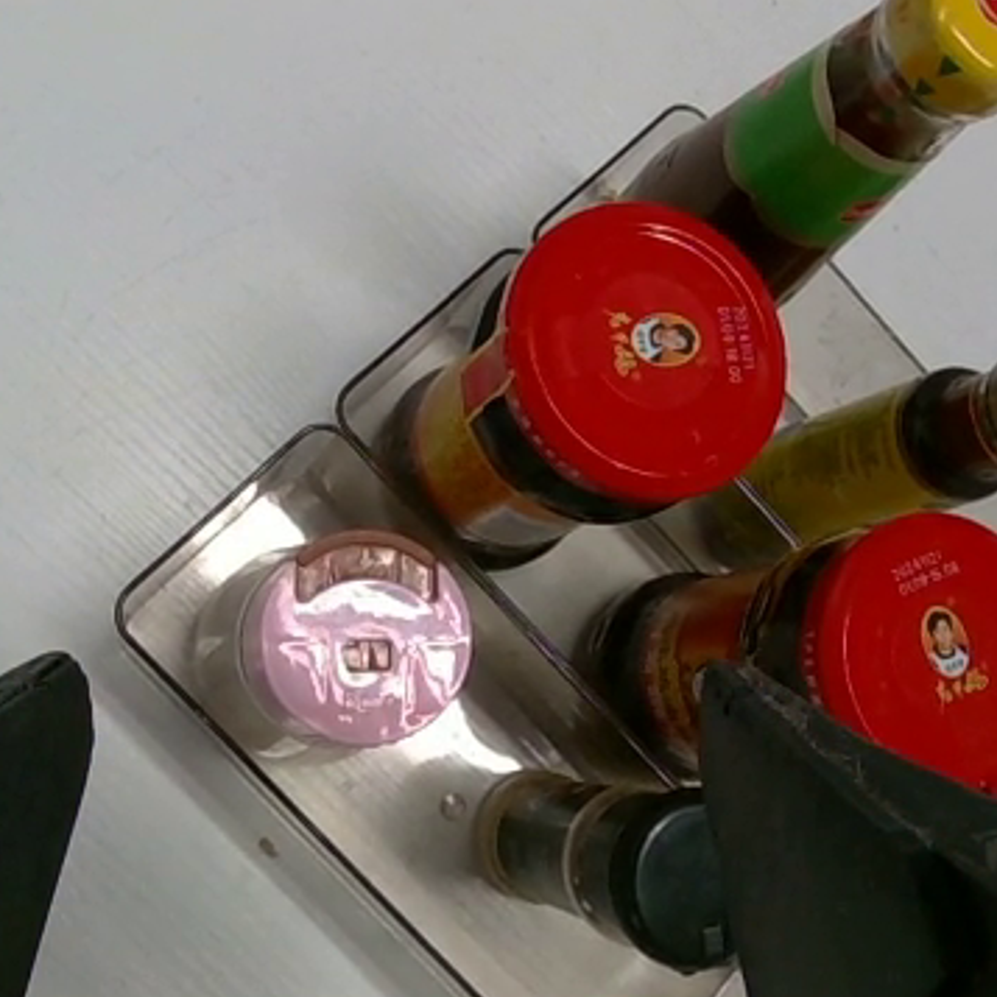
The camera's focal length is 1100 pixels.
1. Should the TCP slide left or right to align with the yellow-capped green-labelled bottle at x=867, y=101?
Right.
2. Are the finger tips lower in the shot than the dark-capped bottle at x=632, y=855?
Nope.
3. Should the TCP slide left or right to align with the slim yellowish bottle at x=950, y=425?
Right.
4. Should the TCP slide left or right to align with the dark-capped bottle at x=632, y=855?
Right.
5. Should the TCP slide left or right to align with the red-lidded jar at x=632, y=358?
Right.
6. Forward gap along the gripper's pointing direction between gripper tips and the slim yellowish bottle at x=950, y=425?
12.0 cm in the pointing direction.
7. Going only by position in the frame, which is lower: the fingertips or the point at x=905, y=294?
In the frame, the fingertips appear lower than the point at x=905, y=294.
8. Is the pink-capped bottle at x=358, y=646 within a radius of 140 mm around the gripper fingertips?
Yep.
